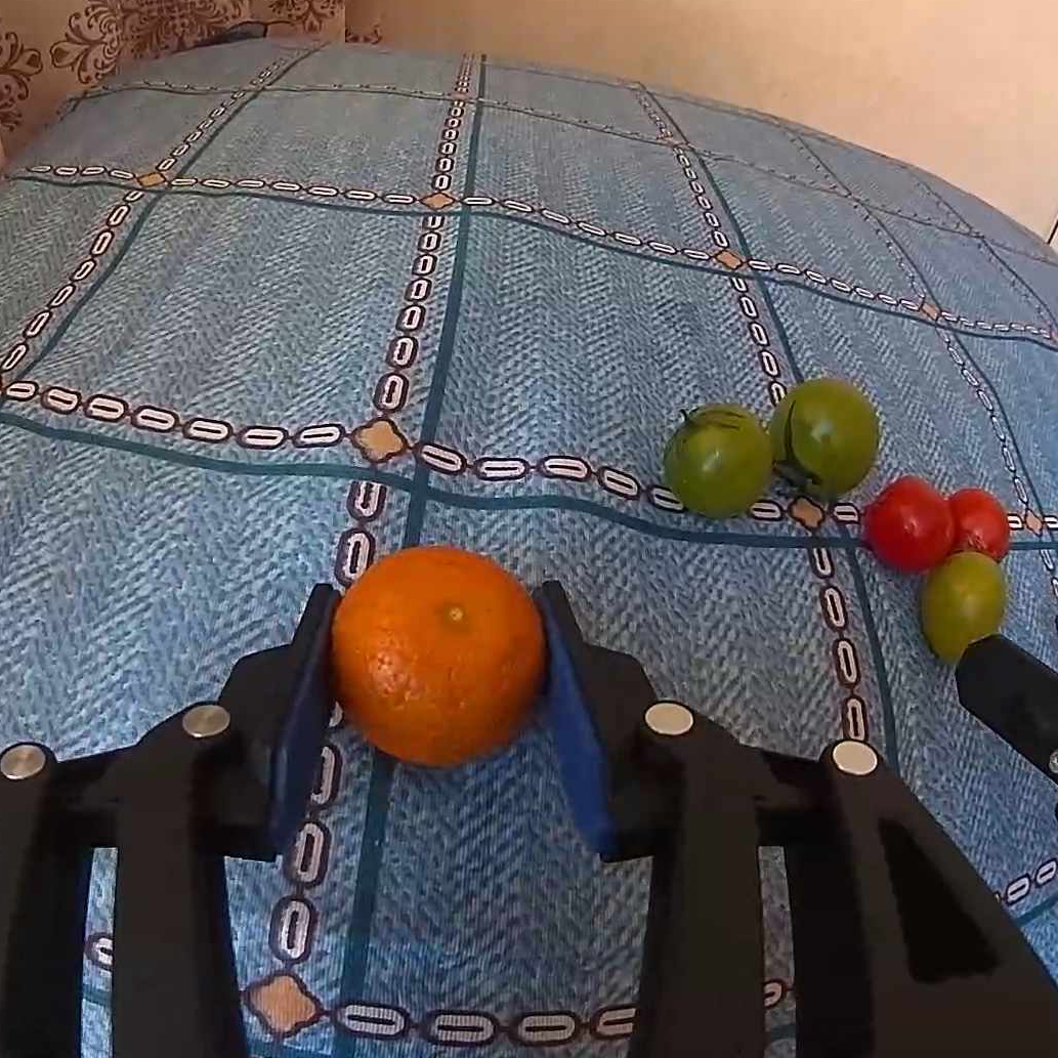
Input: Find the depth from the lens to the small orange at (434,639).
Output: 94 millimetres
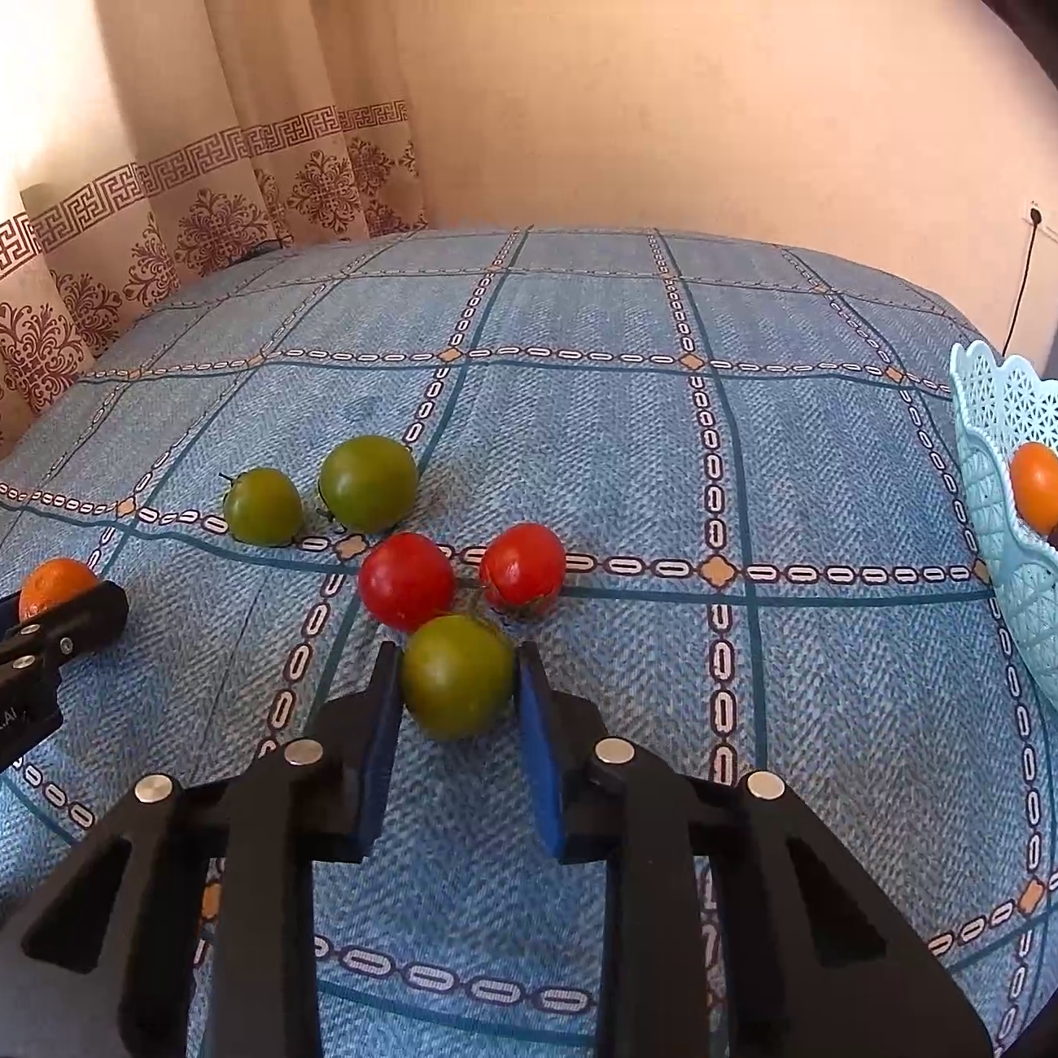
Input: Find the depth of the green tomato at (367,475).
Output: 163 millimetres
